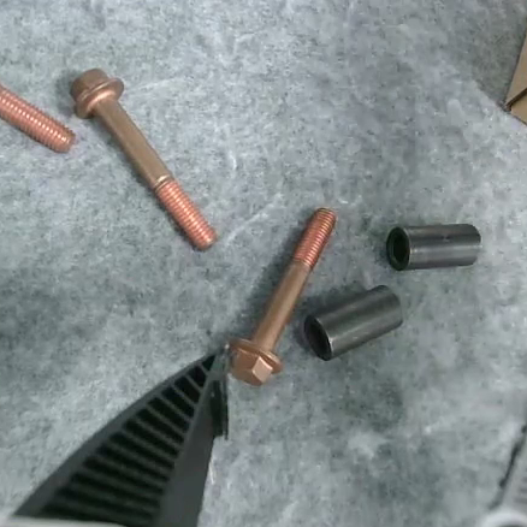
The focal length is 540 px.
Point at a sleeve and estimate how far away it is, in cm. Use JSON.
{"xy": [355, 321], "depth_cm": 19.6}
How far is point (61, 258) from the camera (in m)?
0.187
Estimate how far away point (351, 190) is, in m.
0.227
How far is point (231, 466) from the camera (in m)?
0.183
